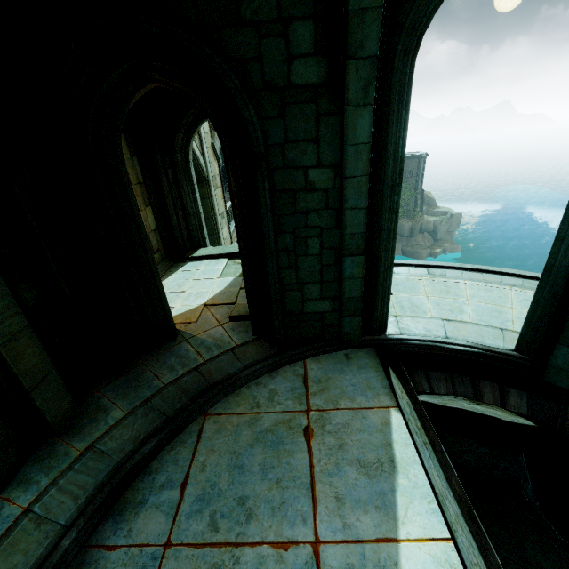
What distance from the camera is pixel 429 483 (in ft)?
11.6

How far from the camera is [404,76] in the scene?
3861 millimetres

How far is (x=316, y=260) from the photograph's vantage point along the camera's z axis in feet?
15.9

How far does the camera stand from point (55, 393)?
4301 millimetres

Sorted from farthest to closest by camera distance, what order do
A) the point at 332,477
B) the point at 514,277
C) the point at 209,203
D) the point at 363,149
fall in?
the point at 209,203 → the point at 514,277 → the point at 363,149 → the point at 332,477

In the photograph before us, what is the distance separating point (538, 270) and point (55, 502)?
6444 cm

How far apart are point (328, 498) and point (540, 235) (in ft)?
294

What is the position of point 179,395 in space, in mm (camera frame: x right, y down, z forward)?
(-1786, 1877, 4824)

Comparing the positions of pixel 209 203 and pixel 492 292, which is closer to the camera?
pixel 492 292

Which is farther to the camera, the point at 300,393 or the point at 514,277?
the point at 514,277

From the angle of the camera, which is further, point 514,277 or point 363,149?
point 514,277

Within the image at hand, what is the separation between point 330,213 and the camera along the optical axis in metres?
4.48

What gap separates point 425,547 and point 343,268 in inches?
140

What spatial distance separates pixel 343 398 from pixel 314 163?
3661 millimetres

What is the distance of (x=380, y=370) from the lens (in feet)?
16.5

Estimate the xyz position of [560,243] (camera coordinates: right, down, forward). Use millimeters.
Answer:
(3927, -588, 4047)

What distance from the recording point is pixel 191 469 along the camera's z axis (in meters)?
3.76

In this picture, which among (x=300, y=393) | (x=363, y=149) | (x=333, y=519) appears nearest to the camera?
(x=333, y=519)

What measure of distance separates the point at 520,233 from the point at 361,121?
93902 mm

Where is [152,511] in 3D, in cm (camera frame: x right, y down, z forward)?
(-156, 269, 336)

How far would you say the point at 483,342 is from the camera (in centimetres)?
536

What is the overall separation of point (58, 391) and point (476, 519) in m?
5.82

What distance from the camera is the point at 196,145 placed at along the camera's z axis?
12391 millimetres
